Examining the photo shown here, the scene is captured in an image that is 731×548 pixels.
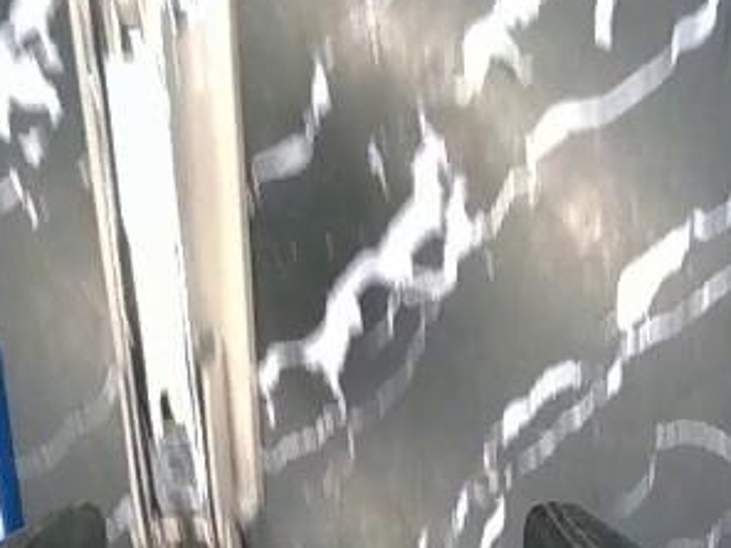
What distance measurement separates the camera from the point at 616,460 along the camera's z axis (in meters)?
0.25

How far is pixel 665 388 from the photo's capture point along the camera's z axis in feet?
0.82

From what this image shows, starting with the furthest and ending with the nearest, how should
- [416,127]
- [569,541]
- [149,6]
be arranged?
[416,127]
[149,6]
[569,541]

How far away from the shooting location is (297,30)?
0.23 m

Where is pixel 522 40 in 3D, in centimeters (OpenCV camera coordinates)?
(3.7, -5.4, 23.6)

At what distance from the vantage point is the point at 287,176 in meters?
0.24

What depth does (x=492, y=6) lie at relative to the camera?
235mm

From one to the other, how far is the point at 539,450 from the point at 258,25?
12.6cm

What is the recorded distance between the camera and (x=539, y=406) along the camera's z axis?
250 mm

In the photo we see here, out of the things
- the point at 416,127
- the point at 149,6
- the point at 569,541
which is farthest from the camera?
the point at 416,127

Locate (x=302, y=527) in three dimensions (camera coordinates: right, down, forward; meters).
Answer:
(-0.017, 0.068, 0.254)

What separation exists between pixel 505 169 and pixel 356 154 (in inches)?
1.42

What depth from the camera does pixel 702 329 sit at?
248mm

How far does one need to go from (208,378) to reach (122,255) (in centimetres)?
3.5

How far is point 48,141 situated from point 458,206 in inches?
3.91

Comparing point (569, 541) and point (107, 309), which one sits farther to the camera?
point (107, 309)

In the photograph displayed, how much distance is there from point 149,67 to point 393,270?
2.92 inches

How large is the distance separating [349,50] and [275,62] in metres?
0.02

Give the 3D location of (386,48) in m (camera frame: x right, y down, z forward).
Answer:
(0.005, -0.052, 0.236)

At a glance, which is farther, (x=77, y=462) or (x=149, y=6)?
(x=77, y=462)

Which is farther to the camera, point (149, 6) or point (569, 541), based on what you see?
point (149, 6)

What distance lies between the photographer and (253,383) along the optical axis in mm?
247

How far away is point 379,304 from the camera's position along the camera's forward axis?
0.804ft
